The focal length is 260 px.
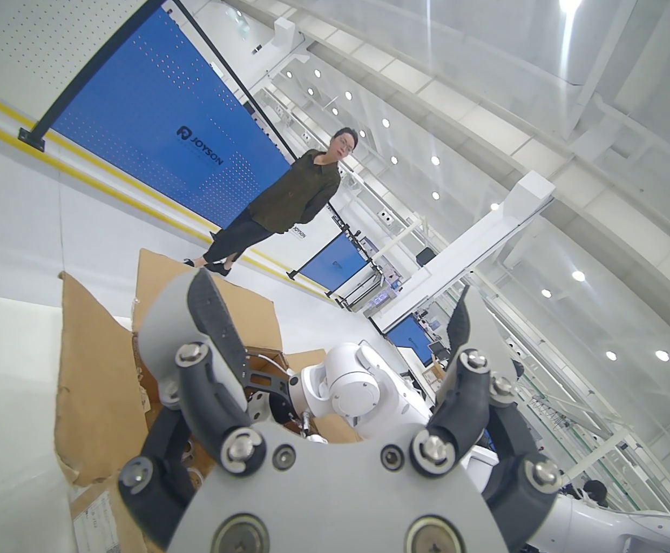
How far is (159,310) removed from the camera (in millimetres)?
87

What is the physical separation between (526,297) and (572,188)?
277.7cm

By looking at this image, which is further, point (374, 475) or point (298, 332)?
point (298, 332)

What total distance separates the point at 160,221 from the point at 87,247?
741mm

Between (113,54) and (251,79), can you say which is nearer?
(113,54)

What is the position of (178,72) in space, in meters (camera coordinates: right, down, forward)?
(-0.946, -1.230, 1.483)

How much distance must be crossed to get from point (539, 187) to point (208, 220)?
5.035 m

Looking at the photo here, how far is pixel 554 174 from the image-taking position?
4185mm

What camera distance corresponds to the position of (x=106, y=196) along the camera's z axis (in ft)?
5.165

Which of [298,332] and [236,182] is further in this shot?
[298,332]

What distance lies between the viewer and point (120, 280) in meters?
1.271

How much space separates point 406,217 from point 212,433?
6.512 m

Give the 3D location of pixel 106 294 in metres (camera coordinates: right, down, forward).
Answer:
(-1.056, 0.081, 1.155)

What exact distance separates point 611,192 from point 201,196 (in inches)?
240.66

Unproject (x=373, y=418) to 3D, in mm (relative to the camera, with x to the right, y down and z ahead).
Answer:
(58, 216, 385)

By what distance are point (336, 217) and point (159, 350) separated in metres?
3.394

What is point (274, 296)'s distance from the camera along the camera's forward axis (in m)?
2.939

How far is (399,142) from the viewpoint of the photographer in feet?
18.802

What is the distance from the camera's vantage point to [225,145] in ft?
6.435

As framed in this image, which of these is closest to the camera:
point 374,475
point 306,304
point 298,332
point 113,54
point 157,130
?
point 374,475

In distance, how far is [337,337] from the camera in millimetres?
3885

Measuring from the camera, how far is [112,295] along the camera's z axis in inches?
46.22

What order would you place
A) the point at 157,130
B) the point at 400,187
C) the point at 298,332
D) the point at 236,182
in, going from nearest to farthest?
1. the point at 157,130
2. the point at 236,182
3. the point at 298,332
4. the point at 400,187
